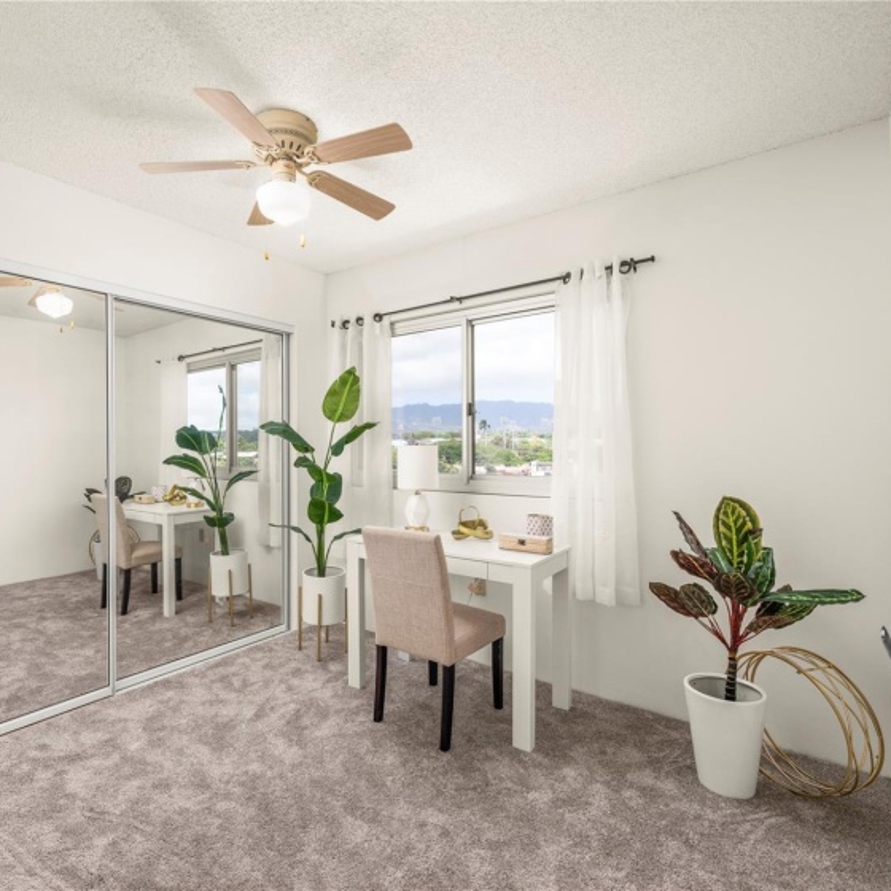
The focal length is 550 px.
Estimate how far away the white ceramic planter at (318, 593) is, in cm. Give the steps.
Opposite edges: (331, 566), (331, 626)
True size ≈ 37.4 cm
Size in pixels = 626 - 566 = 60 px
Depth = focal length * true size / size in pixels = 550 * 37.4 / 60 = 342.8 cm
